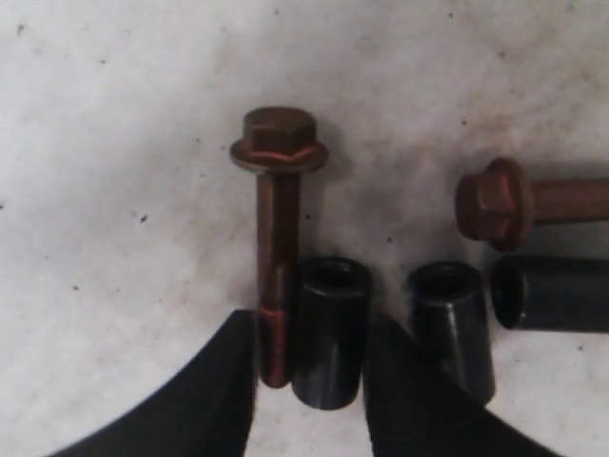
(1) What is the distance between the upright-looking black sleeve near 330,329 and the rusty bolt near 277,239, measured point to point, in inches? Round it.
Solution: 1 inch
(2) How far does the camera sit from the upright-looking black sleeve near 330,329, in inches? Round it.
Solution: 4 inches
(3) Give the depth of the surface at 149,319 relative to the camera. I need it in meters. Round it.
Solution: 0.13 meters
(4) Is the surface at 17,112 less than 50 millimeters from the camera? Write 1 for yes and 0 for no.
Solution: 0
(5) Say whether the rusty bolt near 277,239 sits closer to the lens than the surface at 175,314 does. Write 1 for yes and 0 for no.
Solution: 1
